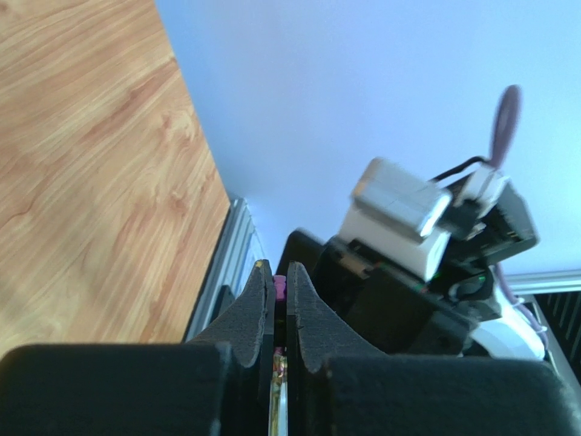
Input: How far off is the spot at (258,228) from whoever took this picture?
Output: It's 83.4cm away.
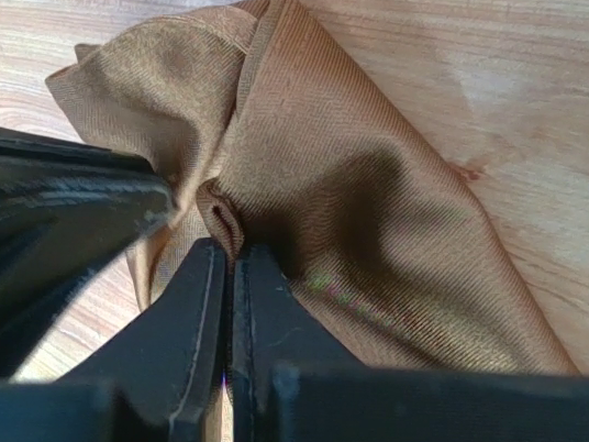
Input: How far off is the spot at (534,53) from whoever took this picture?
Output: It's 12.6cm away.
